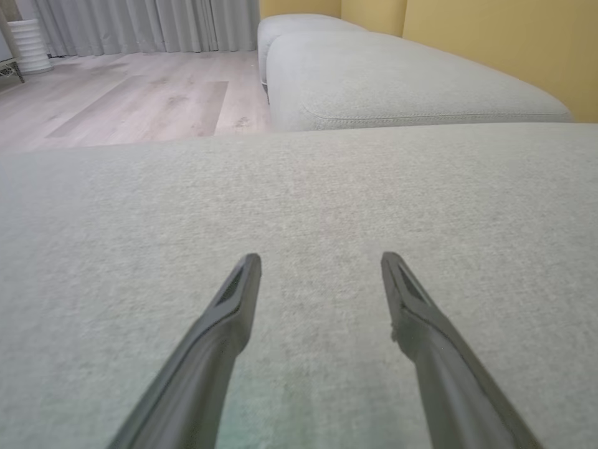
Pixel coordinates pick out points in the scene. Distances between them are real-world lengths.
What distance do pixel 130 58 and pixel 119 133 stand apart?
80.38 inches

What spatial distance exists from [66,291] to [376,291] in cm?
14.5

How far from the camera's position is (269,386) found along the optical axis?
10.7cm

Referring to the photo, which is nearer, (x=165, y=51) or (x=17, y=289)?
(x=17, y=289)

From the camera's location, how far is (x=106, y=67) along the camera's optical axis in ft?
8.391

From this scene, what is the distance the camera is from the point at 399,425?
0.095 metres

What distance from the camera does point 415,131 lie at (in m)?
0.311

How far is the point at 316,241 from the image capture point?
16.6cm

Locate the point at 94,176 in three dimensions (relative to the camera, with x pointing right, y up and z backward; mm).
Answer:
(-157, 37, -245)

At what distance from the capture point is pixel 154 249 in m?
0.167

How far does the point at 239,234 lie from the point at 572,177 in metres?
0.245

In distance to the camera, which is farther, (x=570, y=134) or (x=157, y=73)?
(x=157, y=73)

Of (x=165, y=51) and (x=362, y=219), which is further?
(x=165, y=51)

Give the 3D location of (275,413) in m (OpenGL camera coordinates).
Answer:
(-0.008, -0.064, -0.100)

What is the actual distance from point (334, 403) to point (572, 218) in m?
0.182

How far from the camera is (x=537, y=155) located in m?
0.246

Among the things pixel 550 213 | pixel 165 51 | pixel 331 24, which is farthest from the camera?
pixel 165 51

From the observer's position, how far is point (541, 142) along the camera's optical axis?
27.4 centimetres

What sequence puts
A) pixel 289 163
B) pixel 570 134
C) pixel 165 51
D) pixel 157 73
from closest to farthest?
pixel 289 163 → pixel 570 134 → pixel 157 73 → pixel 165 51

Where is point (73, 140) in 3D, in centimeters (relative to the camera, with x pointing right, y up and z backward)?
(-93.9, 35.1, -132.1)

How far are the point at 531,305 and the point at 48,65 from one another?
346.0 cm

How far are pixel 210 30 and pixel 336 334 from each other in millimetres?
3660

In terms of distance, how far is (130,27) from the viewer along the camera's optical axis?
3006 millimetres
